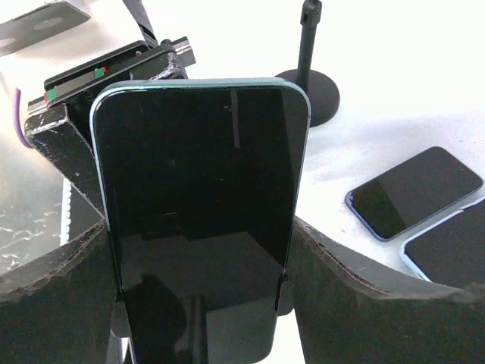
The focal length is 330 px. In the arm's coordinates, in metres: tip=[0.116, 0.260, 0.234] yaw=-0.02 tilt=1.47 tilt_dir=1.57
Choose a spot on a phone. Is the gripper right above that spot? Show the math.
Phone: at (431, 181)
Where the gripper would land: (204, 221)
Gap right in the image ≈ 0.239 m
Gap up in the image ≈ 0.146 m
Image right, in the arm's axes = (cos(yaw), sin(yaw)) = (cos(-0.02), sin(-0.02)) = (1.000, -0.020)
Image up, in the arm's axes = (-sin(yaw), cos(yaw)) = (0.020, 1.000)
Move = gap right · image right + gap up · image up = 0.239 · (1.000, -0.020) + 0.146 · (0.020, 1.000) = (0.242, 0.141) m
New position = tip + move = (0.116, 0.260) + (0.242, 0.141) = (0.358, 0.401) m
Length of the move = √(0.242² + 0.141²) = 0.280 m
Lined up (within 0.02 m)? 0.280 ≥ 0.02, so no
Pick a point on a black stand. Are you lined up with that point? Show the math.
Black stand: at (313, 81)
Where the gripper would land: (204, 221)
Gap right in the image ≈ 0.133 m
Gap up in the image ≈ 0.328 m
Image right, in the arm's axes = (cos(yaw), sin(yaw)) = (cos(-0.02), sin(-0.02)) = (1.000, -0.020)
Image up, in the arm's axes = (-sin(yaw), cos(yaw)) = (0.020, 1.000)
Move = gap right · image right + gap up · image up = 0.133 · (1.000, -0.020) + 0.328 · (0.020, 1.000) = (0.140, 0.325) m
New position = tip + move = (0.116, 0.260) + (0.140, 0.325) = (0.256, 0.585) m
Length of the move = √(0.140² + 0.325²) = 0.354 m
Lined up (within 0.02 m)? 0.354 ≥ 0.02, so no
